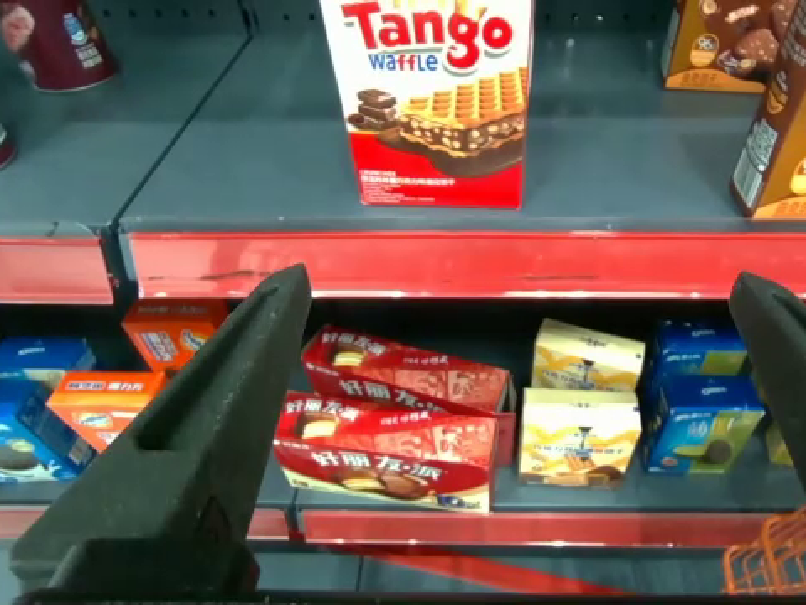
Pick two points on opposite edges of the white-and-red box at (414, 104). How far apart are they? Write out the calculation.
Real size ≈ 10.9 cm
Opposite edges: (341, 104), (528, 104)
Size in pixels = 528 − 341 = 187 px
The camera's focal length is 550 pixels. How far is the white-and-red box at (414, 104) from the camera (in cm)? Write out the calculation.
Distance = focal length × real size / size in pixels = 550 × 10.9 / 187 = 32.1 cm
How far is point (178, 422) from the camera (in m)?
0.080
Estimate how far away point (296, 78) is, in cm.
48.8
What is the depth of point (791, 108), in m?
0.314
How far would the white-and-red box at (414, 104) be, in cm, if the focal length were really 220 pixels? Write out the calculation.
Distance = focal length × real size / size in pixels = 220 × 10.9 / 187 = 12.8 cm
